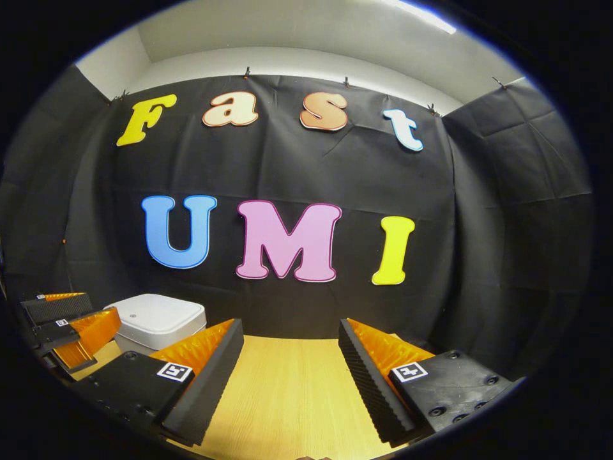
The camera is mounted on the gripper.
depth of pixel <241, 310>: 68 cm
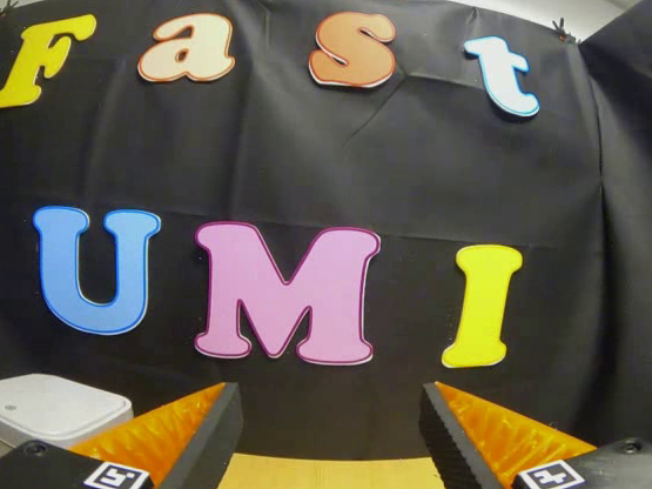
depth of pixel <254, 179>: 68 cm
